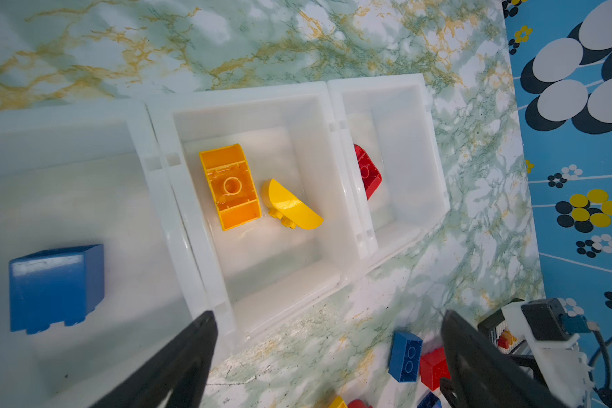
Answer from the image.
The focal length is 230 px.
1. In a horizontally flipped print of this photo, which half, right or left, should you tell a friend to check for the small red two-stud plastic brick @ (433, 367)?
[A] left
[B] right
A
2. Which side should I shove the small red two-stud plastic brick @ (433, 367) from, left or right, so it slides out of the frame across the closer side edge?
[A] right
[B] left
B
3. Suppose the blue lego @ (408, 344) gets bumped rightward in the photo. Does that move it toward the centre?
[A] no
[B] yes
A
